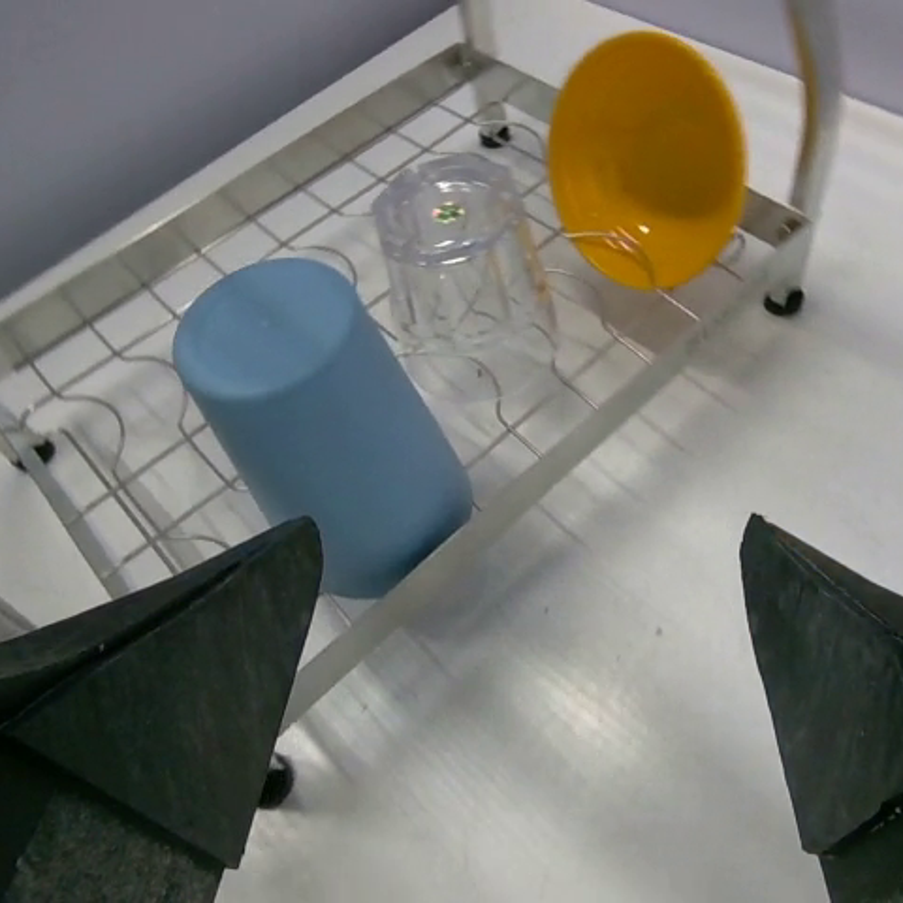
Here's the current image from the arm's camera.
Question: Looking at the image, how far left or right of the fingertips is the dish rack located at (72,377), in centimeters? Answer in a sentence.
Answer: The off-center distance of the dish rack located at (72,377) from the gripper centerline is 30.6 centimeters left.

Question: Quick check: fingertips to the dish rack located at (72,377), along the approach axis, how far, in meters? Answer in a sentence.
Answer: Along the gripper's pointing direction, the dish rack located at (72,377) lies ahead of the fingertips by 0.253 meters.

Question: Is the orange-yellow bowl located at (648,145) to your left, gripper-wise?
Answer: No

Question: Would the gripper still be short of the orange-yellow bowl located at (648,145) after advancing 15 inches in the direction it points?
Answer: No

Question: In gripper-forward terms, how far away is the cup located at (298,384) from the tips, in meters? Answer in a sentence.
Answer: To be level with the cup located at (298,384), the gripper must still advance 0.077 meters.

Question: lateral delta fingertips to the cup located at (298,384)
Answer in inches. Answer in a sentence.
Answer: The lateral offset of the cup located at (298,384) from the gripper fingertips is 2.9 inches left.

